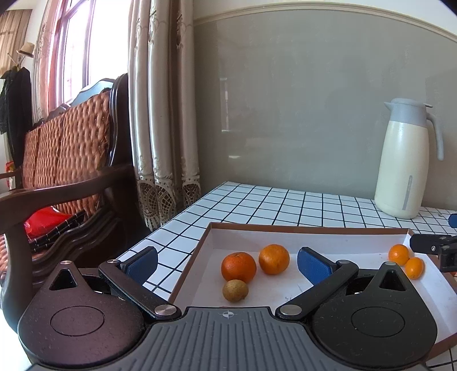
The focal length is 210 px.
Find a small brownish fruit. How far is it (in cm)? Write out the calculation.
Pixel: (235, 290)
Opposite edges: (222, 295), (248, 286)
Size in the image = √((248 − 222)² + (295 − 286)²) = 28 px
Real size ≈ 2.9 cm
Depth = focal length × real size / size in the image = 210 × 2.9 / 28 = 21.8 cm
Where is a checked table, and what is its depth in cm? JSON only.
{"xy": [257, 203], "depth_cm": 49.4}
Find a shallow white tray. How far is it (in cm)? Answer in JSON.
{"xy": [314, 230], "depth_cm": 28.4}
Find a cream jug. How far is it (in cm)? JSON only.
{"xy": [406, 160], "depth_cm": 33.5}
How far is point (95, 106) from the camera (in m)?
0.639
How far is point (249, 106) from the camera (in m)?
0.574
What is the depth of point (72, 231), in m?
0.527
